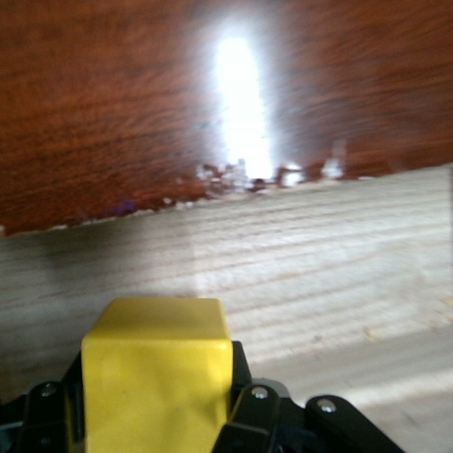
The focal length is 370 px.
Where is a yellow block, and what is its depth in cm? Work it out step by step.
Location: (157, 354)
Edge pixels: (83, 375), (231, 375)
Span in pixels = 231 - 83 = 148 px
Physical span ~ 5.0 cm
Depth = focal length * physical span / span in pixels = 370 * 5.0 / 148 = 12.5 cm
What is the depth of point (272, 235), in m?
0.191
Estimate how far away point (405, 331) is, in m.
0.206
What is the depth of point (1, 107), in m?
0.091
